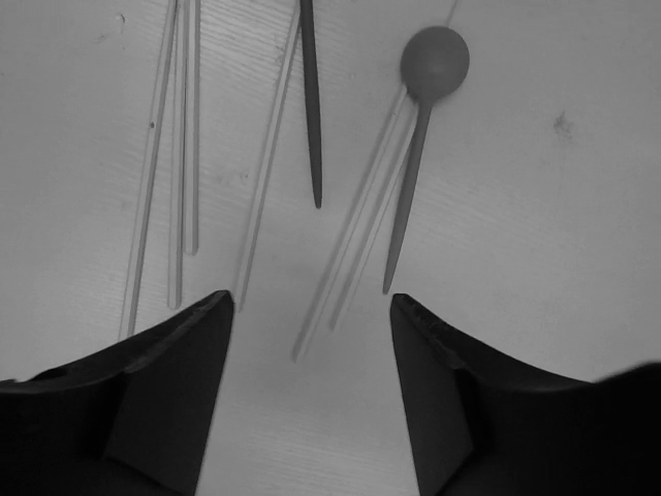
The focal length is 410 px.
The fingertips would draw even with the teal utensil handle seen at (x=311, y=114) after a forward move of 0.143 m.
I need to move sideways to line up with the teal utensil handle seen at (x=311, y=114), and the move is 0.005 m to the left.
